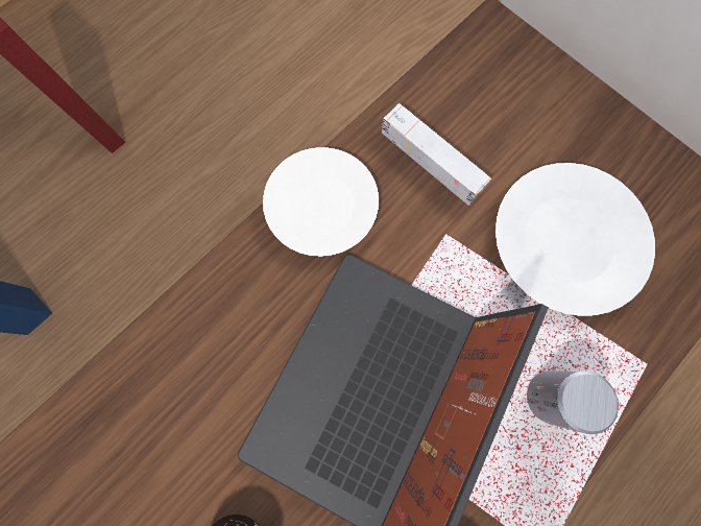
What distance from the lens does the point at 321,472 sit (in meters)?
0.604

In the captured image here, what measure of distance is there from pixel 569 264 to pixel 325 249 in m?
0.376

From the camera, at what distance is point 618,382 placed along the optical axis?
638 millimetres

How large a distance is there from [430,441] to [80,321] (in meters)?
1.357

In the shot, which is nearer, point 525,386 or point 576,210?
point 525,386

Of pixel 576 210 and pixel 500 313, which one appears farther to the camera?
pixel 576 210

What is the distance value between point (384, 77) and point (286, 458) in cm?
147.8

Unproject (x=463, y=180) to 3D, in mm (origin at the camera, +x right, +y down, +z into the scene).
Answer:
(172, -127, 670)

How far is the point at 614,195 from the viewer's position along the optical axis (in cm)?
69.1

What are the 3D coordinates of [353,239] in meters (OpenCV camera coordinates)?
(0.004, -0.036, 0.677)

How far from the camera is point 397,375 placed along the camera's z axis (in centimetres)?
63.3

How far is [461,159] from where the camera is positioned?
0.678 metres

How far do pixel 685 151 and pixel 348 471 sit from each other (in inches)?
29.19

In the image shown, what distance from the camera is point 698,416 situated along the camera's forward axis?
139.3 cm

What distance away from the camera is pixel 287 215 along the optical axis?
2.295 ft

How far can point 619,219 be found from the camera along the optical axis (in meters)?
0.689
